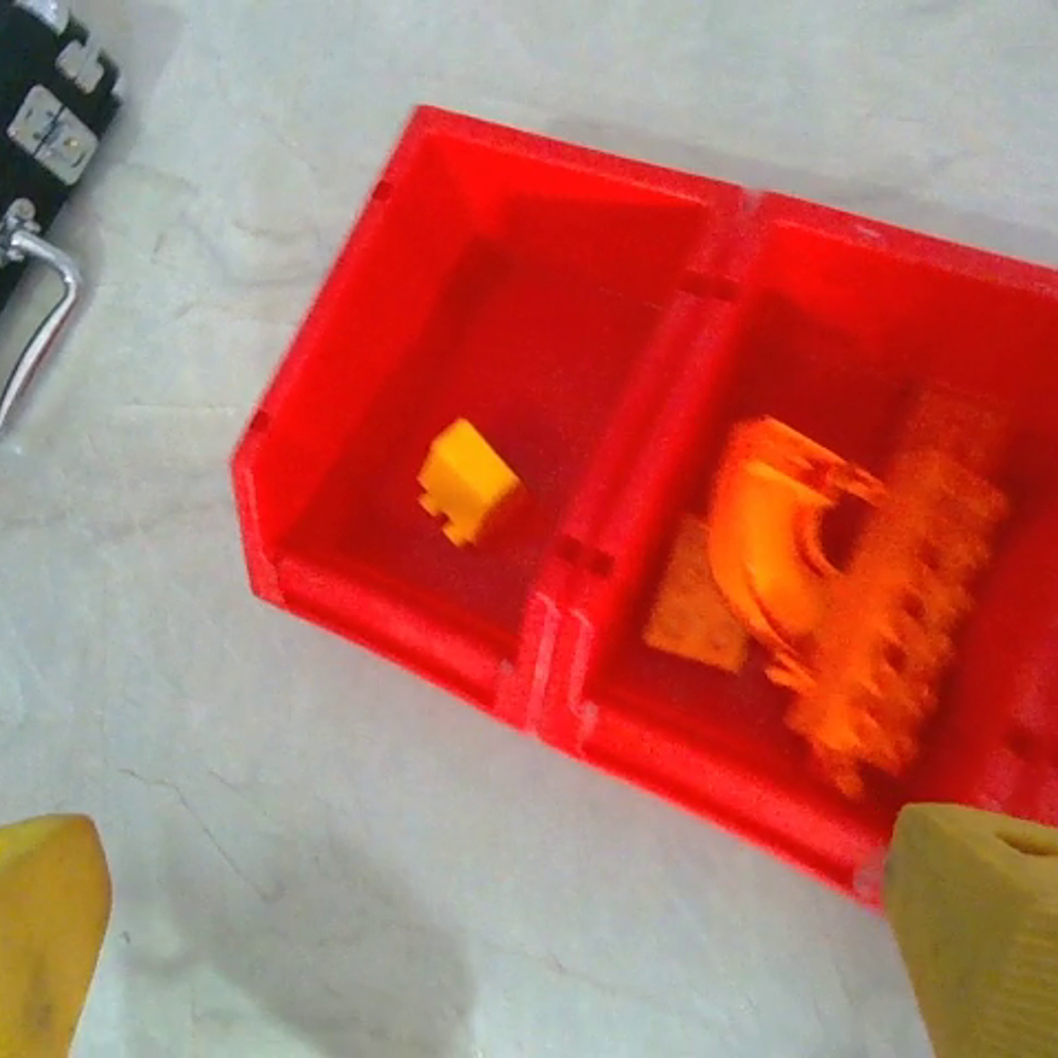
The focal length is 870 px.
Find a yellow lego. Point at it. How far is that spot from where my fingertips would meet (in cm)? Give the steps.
Where the fingertips would meet: pixel (495, 858), depth ≈ 9.3 cm
Yellow lego: pixel (470, 483), depth ≈ 30.7 cm
Forward = object depth - fingertip depth = 30.7 - 9.3 = 21.4 cm
Right of the fingertips ≈ -0.5 cm
Down from the fingertips ≈ -5.2 cm
Straight-line distance = sqrt(forward^2 + right^2 + down^2) = sqrt(21.4^2 + (-0.5)^2 + (-5.2)^2) = 22.0 cm
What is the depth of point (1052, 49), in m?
0.326
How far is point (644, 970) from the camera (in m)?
0.290
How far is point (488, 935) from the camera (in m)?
0.305
